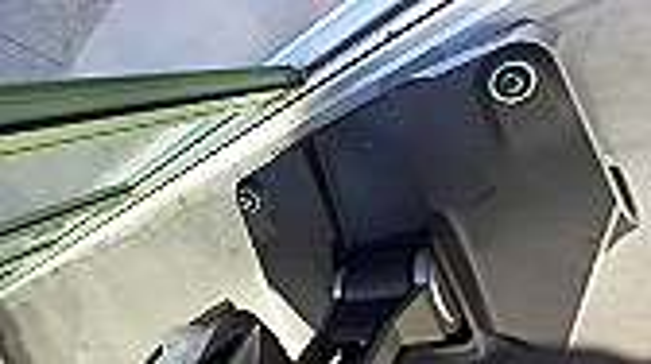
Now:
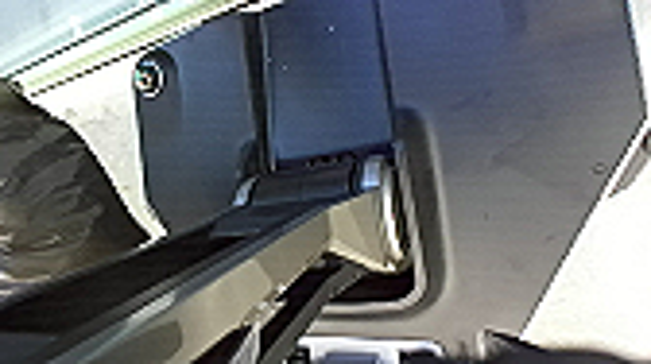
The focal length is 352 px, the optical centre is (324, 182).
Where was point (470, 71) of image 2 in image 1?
[477, 178]
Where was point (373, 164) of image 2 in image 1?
[421, 258]
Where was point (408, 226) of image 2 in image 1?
[456, 294]
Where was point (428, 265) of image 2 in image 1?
[478, 317]
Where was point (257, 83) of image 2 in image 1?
[324, 191]
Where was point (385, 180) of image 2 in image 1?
[431, 273]
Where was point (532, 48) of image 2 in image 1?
[519, 158]
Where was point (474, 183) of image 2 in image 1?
[499, 258]
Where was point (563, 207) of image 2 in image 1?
[569, 268]
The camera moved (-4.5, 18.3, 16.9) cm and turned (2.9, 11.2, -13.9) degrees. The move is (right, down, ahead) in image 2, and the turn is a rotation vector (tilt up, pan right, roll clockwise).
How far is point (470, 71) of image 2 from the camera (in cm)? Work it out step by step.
Same point in image 1: (477, 178)
Lens distortion: small
With the camera's turn undone = (477, 178) rotated by (-2.9, -11.2, 13.9) degrees = (396, 222)
Disparity in y = 222 − 71 = 151 px
Pixels from centre = 222 − 182 = 40 px
Depth = (focal length × move down − pixels from centre × move ahead) ÷ disparity = (352 × 18.3 − 40 × 16.9) ÷ 151 = (6441.6 − 676) ÷ 151 = 5765.6 ÷ 151 = 38.2 cm
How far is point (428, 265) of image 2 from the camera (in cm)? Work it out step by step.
Same point in image 1: (478, 317)
Lens distortion: small
With the camera's turn undone = (478, 317) rotated by (-2.9, -11.2, 13.9) degrees = (368, 354)
Disparity in y = 354 − 265 = 89 px
Pixels from centre = 354 − 182 = 172 px
Depth = (focal length × move down − pixels from centre × move ahead) ÷ disparity = (352 × 18.3 − 172 × 16.9) ÷ 89 = (6441.6 − 2906.8) ÷ 89 = 3534.8 ÷ 89 = 39.7 cm
